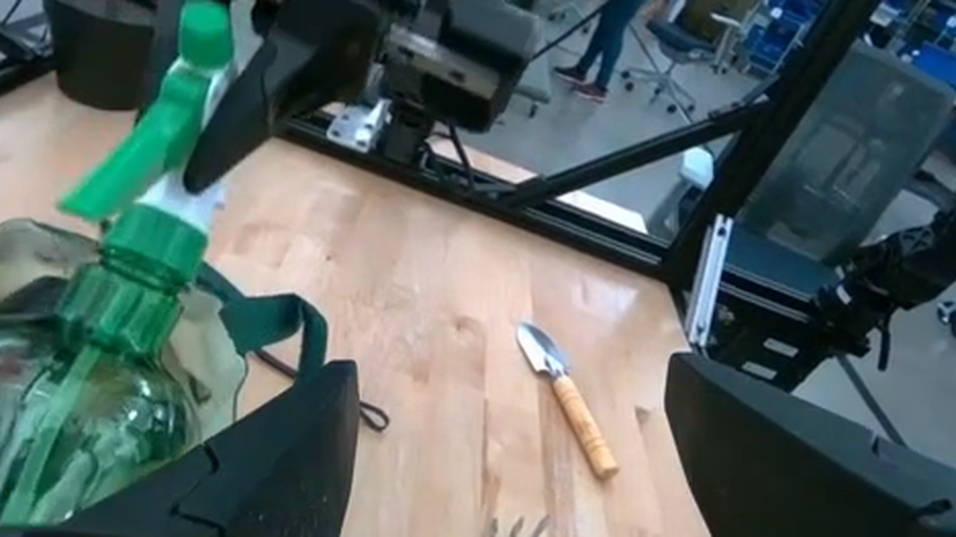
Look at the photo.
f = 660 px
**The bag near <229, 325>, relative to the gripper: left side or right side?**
left

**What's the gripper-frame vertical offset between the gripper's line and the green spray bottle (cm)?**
down: 3.4

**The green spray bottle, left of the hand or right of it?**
left

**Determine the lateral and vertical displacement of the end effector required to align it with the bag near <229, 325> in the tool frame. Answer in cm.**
left: 10.1, then down: 6.3

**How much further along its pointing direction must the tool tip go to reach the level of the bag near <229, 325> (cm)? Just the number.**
15.3

